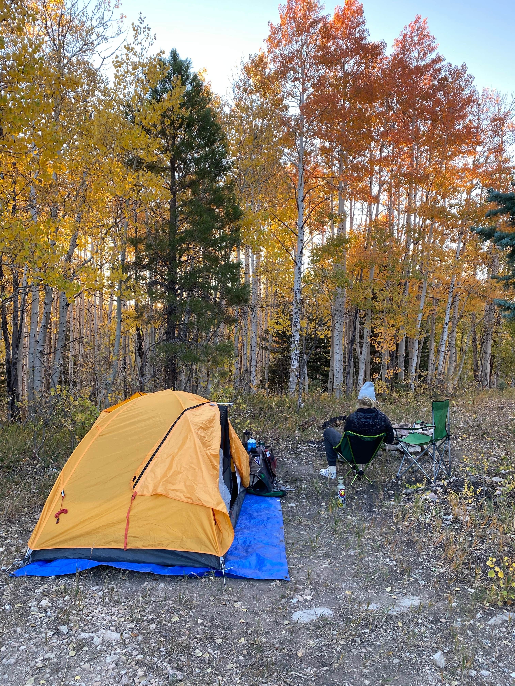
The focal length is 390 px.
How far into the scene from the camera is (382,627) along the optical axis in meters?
2.72

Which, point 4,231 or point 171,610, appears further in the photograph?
point 4,231

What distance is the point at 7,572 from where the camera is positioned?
3.25 metres

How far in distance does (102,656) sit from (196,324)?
5.95 meters

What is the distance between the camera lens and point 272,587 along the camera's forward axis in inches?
126

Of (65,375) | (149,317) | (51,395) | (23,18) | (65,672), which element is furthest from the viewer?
(65,375)

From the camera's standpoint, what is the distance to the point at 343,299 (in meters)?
11.9

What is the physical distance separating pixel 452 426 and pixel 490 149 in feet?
31.2

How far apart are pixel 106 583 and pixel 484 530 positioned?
11.8ft

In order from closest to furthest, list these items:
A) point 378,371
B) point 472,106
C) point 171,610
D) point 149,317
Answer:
point 171,610, point 149,317, point 472,106, point 378,371

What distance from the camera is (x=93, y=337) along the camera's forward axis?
15.0m

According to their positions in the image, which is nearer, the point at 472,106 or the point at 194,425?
the point at 194,425

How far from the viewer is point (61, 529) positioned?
343cm

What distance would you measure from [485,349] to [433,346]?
7.19 feet

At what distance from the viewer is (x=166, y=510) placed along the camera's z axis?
3436 millimetres

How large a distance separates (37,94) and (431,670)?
22.3ft

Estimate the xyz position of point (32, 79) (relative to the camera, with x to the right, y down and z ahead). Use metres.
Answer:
(-2.78, -3.26, 4.81)

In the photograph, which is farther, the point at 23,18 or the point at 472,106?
the point at 472,106

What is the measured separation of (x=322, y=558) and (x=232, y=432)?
1777mm

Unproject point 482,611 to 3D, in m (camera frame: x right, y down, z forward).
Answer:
(1.64, 1.97, 2.85)

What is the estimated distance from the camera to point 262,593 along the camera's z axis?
3109 millimetres

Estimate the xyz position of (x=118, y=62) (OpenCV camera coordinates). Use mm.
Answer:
(-2653, -5350, 7422)

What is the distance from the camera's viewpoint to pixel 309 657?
245cm
